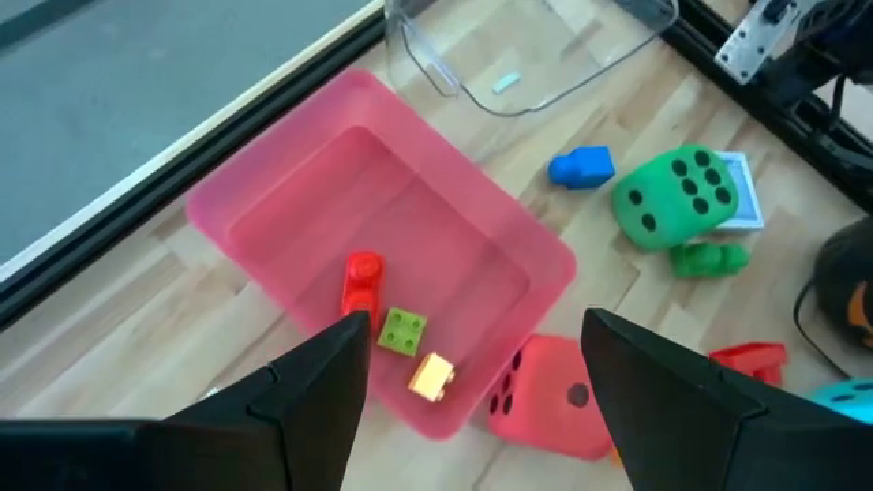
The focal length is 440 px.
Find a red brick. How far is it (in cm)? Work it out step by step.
Pixel: (363, 278)
Edge pixels: (342, 293), (379, 296)
Size in the image = √((379 - 342)² + (296 - 293)²) = 37 px
Real size ≈ 3.0 cm
Depth = focal length · real size / size in the image = 440 · 3.0 / 37 = 35.7 cm
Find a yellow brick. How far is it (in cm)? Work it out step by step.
Pixel: (433, 375)
Edge pixels: (422, 396), (444, 358)
Size in the image = √((444 - 422)² + (396 - 358)²) = 44 px
Real size ≈ 3.3 cm
Depth = focal length · real size / size in the image = 440 · 3.3 / 44 = 33.0 cm
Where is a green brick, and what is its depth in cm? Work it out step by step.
Pixel: (403, 329)
Edge pixels: (395, 351), (408, 311)
Size in the image = √((408 - 395)² + (351 - 311)²) = 42 px
Real size ≈ 3.4 cm
Depth = focal length · real size / size in the image = 440 · 3.4 / 42 = 35.6 cm
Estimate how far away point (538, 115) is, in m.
0.478
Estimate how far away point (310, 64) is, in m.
0.420
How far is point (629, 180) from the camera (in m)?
0.426
